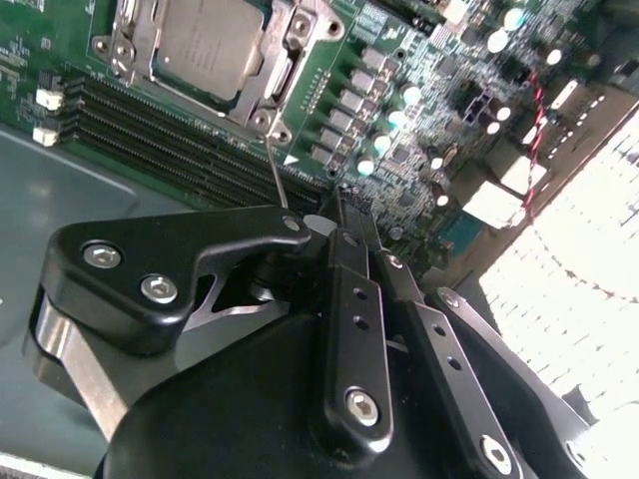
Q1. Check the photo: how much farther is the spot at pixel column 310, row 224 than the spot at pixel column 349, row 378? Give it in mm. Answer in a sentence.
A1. It's 62 millimetres deeper.

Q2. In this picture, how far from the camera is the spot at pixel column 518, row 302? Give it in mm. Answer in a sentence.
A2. The camera is 166 millimetres from the spot at pixel column 518, row 302.

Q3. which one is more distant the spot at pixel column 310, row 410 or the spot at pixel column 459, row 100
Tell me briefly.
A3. Looks like the spot at pixel column 459, row 100.

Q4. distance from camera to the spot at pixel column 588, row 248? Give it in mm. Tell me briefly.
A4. Maybe 146 millimetres.

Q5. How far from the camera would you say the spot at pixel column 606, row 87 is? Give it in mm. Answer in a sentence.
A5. That's 166 millimetres.

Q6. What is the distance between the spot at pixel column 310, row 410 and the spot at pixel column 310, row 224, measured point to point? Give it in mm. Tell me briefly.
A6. 72 millimetres or so.

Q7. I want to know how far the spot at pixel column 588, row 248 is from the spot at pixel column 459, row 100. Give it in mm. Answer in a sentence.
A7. That's roughly 88 millimetres.

